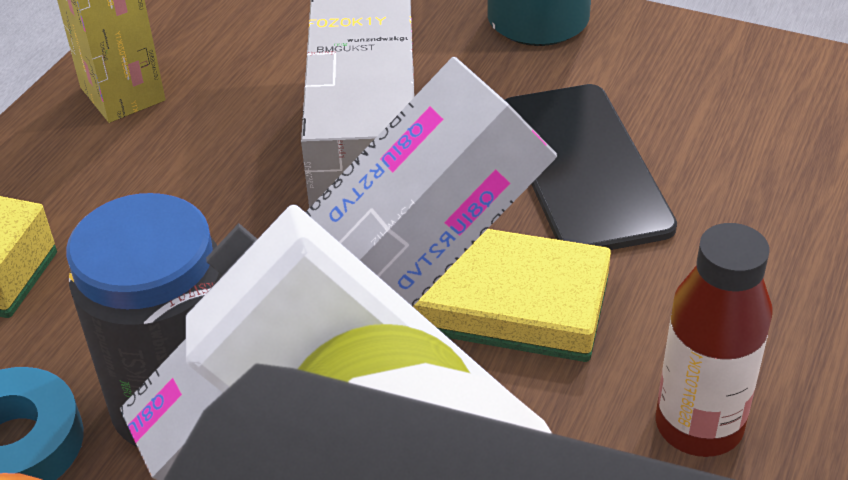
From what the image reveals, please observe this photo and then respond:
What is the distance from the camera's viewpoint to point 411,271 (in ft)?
1.592

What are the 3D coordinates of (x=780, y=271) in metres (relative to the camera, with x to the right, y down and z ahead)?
(0.201, 0.018, 0.719)

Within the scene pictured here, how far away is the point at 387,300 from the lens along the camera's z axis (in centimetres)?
38.8

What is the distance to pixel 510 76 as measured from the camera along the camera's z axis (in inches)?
33.73

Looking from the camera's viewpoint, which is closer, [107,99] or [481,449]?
[481,449]

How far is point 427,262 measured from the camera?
19.16 inches

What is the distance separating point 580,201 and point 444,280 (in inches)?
4.50

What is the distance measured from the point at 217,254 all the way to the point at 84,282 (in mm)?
179

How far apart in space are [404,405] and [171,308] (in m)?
0.332

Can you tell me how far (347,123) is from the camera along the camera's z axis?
679 millimetres

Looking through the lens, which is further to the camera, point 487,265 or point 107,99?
point 107,99

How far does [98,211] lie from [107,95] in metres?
0.246

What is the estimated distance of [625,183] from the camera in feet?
2.505

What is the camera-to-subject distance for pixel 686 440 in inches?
24.58

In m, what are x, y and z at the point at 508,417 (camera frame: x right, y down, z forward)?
(0.020, 0.041, 0.295)

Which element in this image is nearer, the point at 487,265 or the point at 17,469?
the point at 17,469

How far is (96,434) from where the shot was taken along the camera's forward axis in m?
0.649

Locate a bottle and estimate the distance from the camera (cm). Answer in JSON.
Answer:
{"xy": [715, 343], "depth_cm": 57.2}
